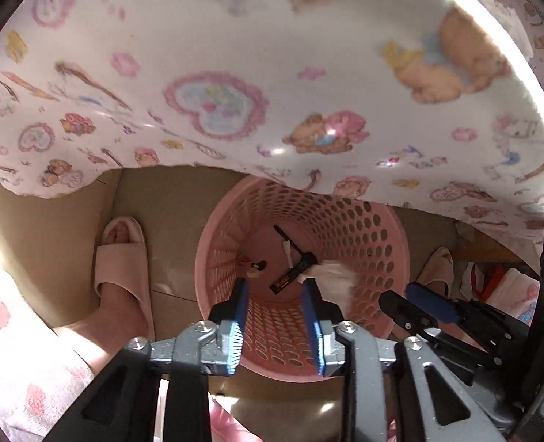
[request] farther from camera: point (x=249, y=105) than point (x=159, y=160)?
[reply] no
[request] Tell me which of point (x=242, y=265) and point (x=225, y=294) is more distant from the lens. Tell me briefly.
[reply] Point (x=242, y=265) is more distant.
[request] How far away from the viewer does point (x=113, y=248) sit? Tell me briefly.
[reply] Somewhere near 0.324 metres.
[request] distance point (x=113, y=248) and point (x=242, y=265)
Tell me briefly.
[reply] It comes to 0.244 metres.
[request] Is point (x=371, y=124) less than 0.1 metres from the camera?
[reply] yes
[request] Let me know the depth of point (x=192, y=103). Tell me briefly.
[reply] Its depth is about 0.063 metres.
